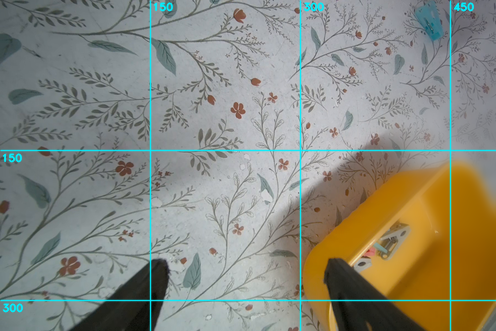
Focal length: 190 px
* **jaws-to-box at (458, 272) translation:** Right: 287 millimeters, down: 159 millimeters, forward: 107 millimeters
